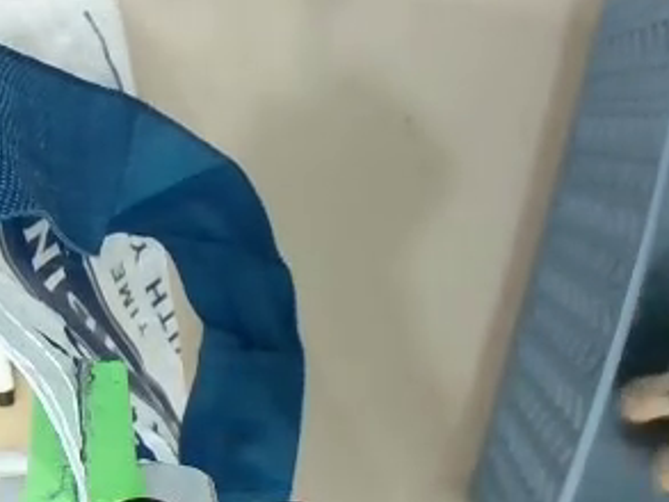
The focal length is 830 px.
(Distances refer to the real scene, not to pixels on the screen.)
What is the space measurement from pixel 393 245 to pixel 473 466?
0.318 feet

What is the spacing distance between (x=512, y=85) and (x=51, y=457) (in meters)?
0.231

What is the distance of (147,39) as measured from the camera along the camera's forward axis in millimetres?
279

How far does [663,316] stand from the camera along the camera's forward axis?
322mm

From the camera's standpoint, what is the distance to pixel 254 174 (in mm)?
291

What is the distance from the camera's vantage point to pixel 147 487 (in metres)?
0.116

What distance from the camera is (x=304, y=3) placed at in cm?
28.4

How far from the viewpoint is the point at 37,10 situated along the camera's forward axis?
25.8cm

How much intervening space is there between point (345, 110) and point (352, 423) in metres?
0.118

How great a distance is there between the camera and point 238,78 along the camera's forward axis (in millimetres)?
286

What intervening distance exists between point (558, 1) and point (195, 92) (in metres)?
0.139

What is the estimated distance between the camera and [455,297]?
12.21 inches

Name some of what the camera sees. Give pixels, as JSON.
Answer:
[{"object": "navy handle", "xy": [87, 183]}]

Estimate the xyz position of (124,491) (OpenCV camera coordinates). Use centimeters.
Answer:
(-3.0, 3.4, 11.1)

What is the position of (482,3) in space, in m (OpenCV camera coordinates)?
(0.055, -0.091, 0.293)
